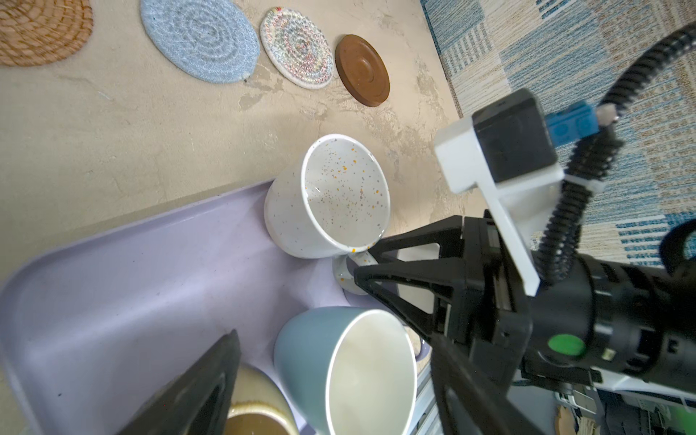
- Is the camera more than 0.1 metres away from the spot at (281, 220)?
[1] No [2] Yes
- 2
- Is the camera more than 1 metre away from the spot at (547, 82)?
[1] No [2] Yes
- 1
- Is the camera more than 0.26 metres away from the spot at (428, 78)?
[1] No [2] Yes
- 2
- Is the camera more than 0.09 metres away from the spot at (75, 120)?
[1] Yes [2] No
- 1
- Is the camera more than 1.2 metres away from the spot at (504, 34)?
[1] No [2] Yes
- 1
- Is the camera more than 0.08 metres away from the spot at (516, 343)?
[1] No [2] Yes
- 2
